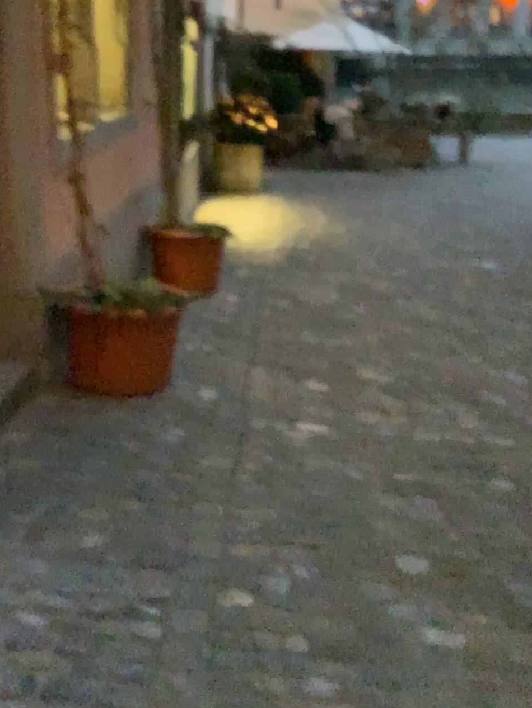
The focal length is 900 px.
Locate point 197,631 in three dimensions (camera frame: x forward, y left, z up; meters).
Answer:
(2.07, 0.16, -0.63)

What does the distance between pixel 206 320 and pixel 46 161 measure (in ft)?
4.79

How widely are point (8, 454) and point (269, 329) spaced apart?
1921mm

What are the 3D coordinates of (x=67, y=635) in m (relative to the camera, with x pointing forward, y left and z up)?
(2.03, 0.44, -0.63)

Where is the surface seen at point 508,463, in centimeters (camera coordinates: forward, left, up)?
(311, -82, -37)

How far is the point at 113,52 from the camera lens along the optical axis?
4672mm

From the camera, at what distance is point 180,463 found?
2.95 meters

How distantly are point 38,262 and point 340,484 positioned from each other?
4.85 ft

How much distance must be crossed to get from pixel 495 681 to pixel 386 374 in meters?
2.09

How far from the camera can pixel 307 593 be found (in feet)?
7.41

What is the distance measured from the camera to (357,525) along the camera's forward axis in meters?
2.61

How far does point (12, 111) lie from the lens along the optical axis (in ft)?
10.4

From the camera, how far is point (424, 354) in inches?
170

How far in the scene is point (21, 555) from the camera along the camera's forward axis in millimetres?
2340

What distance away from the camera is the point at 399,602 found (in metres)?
2.25

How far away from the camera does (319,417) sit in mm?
3444
